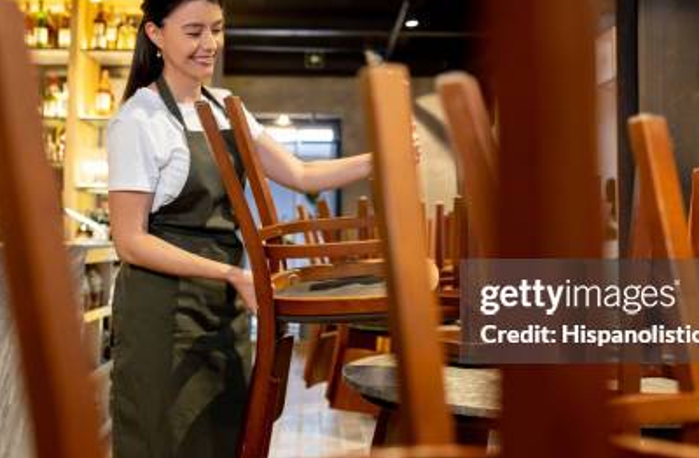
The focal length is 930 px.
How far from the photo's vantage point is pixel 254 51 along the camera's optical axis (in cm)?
1057

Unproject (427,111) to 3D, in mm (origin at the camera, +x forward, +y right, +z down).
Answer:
(11076, 928, -1407)

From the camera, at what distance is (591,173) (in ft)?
1.16

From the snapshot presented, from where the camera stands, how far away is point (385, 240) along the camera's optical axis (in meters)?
0.75

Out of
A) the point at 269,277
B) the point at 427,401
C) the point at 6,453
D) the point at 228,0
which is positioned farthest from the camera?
the point at 228,0

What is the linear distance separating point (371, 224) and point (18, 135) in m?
1.39

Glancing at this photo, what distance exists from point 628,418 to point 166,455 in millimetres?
1398

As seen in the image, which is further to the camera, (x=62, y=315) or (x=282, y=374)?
(x=282, y=374)

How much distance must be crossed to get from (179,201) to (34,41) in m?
5.43

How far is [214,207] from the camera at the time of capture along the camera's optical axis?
2.09 meters

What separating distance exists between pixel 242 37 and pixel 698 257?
829 cm

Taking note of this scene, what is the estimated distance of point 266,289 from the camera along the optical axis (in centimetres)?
184

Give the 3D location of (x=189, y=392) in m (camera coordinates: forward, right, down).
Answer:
(2.02, -0.34, 0.35)

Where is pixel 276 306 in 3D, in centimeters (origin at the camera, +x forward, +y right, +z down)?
(184, -14, 15)

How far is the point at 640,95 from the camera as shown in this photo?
4892mm

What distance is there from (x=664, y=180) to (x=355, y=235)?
239 inches

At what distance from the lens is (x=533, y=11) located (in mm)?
358

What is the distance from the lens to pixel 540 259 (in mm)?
398

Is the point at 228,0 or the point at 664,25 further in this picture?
the point at 228,0

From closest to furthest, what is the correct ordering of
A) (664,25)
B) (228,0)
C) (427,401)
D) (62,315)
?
(62,315) → (427,401) → (664,25) → (228,0)

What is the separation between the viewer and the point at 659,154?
3.47 ft

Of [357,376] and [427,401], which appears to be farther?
[357,376]

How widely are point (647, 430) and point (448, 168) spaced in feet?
32.2
